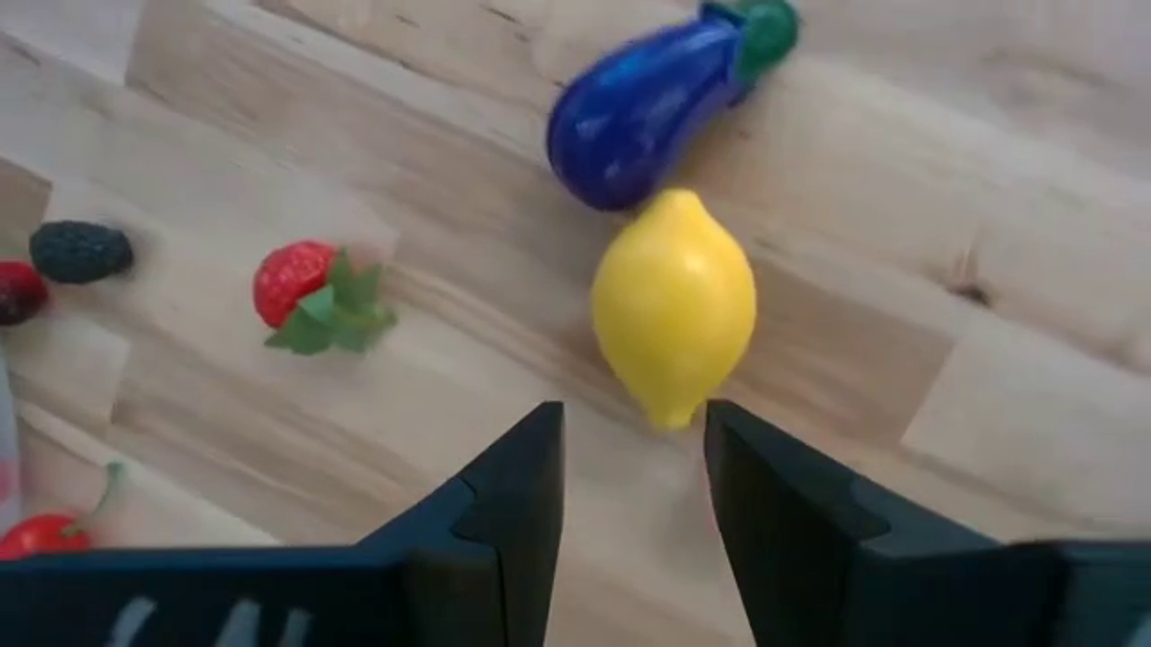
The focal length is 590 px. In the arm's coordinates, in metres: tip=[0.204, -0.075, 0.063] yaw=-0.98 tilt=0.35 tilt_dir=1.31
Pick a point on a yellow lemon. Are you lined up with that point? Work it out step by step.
Yellow lemon: pixel (675, 333)
Spot straight below the gripper: (666, 381)
Offset right in the picture ≈ 0.003 m
Offset up in the picture ≈ 0.014 m
Picture right, in the arm's axes = (cos(yaw), sin(yaw)) = (cos(-0.98), sin(-0.98)) = (0.557, -0.830)
Picture up, in the arm's axes = (-sin(yaw), cos(yaw)) = (0.830, 0.557)
Move = offset right · picture right + offset up · picture up = 0.003 · (0.557, -0.830) + 0.014 · (0.830, 0.557) = (0.013, 0.005) m
Target = tip + move = (0.204, -0.075) + (0.013, 0.005) = (0.217, -0.070) m
Length of the move = √(0.013² + 0.005²) = 0.014 m
Lined up (within 0.02 m)? 0.014 < 0.02, so yes
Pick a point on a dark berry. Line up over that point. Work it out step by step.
Dark berry: pixel (81, 248)
Spot straight below the gripper: (666, 381)
Offset right in the picture ≈ -0.202 m
Offset up in the picture ≈ 0.036 m
Picture right, in the arm's axes = (cos(yaw), sin(yaw)) = (cos(-0.98), sin(-0.98)) = (0.557, -0.830)
Picture up, in the arm's axes = (-sin(yaw), cos(yaw)) = (0.830, 0.557)
Move = offset right · picture right + offset up · picture up = -0.202 · (0.557, -0.830) + 0.036 · (0.830, 0.557) = (-0.083, 0.188) m
Target = tip + move = (0.204, -0.075) + (-0.083, 0.188) = (0.121, 0.113) m
Length of the move = √((-0.083)² + 0.188²) = 0.206 m
Lined up to begin with (within 0.02 m)? 0.206 ≥ 0.02, so no
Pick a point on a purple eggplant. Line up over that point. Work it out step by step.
Purple eggplant: pixel (648, 112)
Spot straight below the gripper: (666, 381)
Offset right in the picture ≈ -0.005 m
Offset up in the picture ≈ 0.070 m
Picture right, in the arm's axes = (cos(yaw), sin(yaw)) = (cos(-0.98), sin(-0.98)) = (0.557, -0.830)
Picture up, in the arm's axes = (-sin(yaw), cos(yaw)) = (0.830, 0.557)
Move = offset right · picture right + offset up · picture up = -0.005 · (0.557, -0.830) + 0.070 · (0.830, 0.557) = (0.055, 0.043) m
Target = tip + move = (0.204, -0.075) + (0.055, 0.043) = (0.259, -0.032) m
Length of the move = √(0.055² + 0.043²) = 0.070 m
Lined up to begin with (within 0.02 m)? 0.070 ≥ 0.02, so no
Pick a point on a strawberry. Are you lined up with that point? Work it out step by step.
Strawberry: pixel (315, 288)
Spot straight below the gripper: (666, 381)
Offset right in the picture ≈ -0.106 m
Offset up in the picture ≈ 0.023 m
Picture right, in the arm's axes = (cos(yaw), sin(yaw)) = (cos(-0.98), sin(-0.98)) = (0.557, -0.830)
Picture up, in the arm's axes = (-sin(yaw), cos(yaw)) = (0.830, 0.557)
Move = offset right · picture right + offset up · picture up = -0.106 · (0.557, -0.830) + 0.023 · (0.830, 0.557) = (-0.040, 0.101) m
Target = tip + move = (0.204, -0.075) + (-0.040, 0.101) = (0.164, 0.026) m
Length of the move = √((-0.040)² + 0.101²) = 0.109 m
Lined up (within 0.02 m)? 0.109 ≥ 0.02, so no
